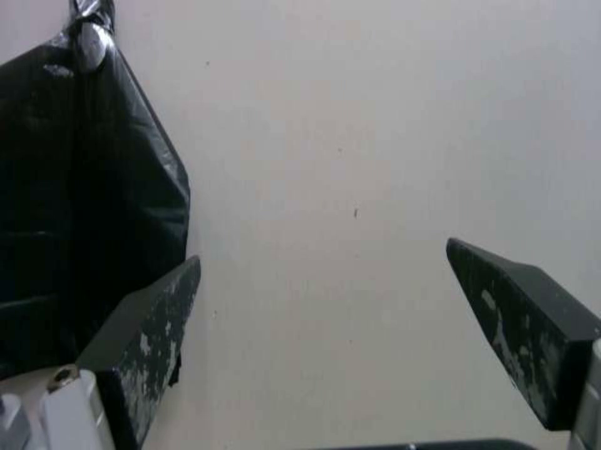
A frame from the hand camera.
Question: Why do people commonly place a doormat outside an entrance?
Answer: A doormat allows people to wipe dirt and moisture from their shoes before they enter.

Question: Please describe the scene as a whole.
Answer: A plain, light-coloured surface with a few small dark specks fills most of the view. A shiny black plastic bag, tied at the top, is on the left. The two dark, scuffed fingers of a gripper reach in from the lower left and lower right, and part of a dark object is visible along the bottom edge.

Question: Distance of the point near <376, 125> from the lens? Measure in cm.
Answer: about 53.0 cm

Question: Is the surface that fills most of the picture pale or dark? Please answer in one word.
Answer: Pale

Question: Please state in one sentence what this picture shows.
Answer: The picture shows a knotted black plastic bag beside a gripper's two dark, worn fingers, against a plain pale surface.

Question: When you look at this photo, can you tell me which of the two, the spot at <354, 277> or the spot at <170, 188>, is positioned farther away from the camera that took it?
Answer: the spot at <354, 277>

